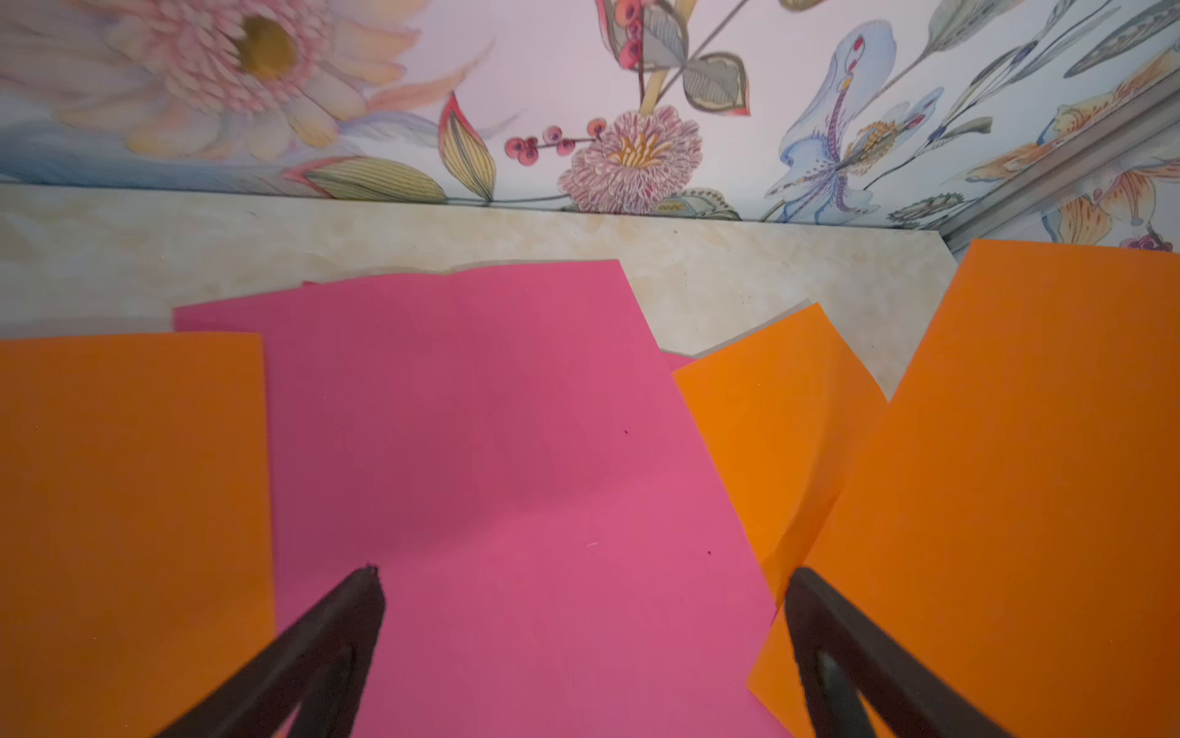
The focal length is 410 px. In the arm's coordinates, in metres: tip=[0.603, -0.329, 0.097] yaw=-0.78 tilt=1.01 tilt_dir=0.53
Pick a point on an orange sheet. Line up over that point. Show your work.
Orange sheet: pixel (137, 588)
Spot straight below the gripper: (508, 594)
Error right in the image ~ -0.112 m
Error up in the image ~ 0.001 m
Image right, in the arm's axes = (cos(yaw), sin(yaw)) = (cos(-0.78), sin(-0.78)) = (0.711, -0.703)
Image up, in the arm's axes = (-sin(yaw), cos(yaw)) = (0.703, 0.711)
Move = error right * image right + error up * image up = -0.112 * (0.711, -0.703) + 0.001 * (0.703, 0.711) = (-0.079, 0.079) m
Target = tip + move = (0.603, -0.329) + (-0.079, 0.079) = (0.524, -0.250) m
Distance to move = sqrt((-0.079)**2 + 0.079**2) = 0.112 m
Lined up already (within 0.02 m)? 0.112 >= 0.02, so no
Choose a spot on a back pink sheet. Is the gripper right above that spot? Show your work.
Back pink sheet: pixel (489, 454)
Spot straight below the gripper: (508, 594)
Error right in the image ~ -0.013 m
Error up in the image ~ 0.050 m
Image right, in the arm's axes = (cos(yaw), sin(yaw)) = (cos(-0.78), sin(-0.78)) = (0.711, -0.703)
Image up, in the arm's axes = (-sin(yaw), cos(yaw)) = (0.703, 0.711)
Move = error right * image right + error up * image up = -0.013 * (0.711, -0.703) + 0.050 * (0.703, 0.711) = (0.026, 0.045) m
Target = tip + move = (0.603, -0.329) + (0.026, 0.045) = (0.629, -0.284) m
Distance to move = sqrt(0.026**2 + 0.045**2) = 0.052 m
Lined up (within 0.02 m)? 0.052 >= 0.02, so no
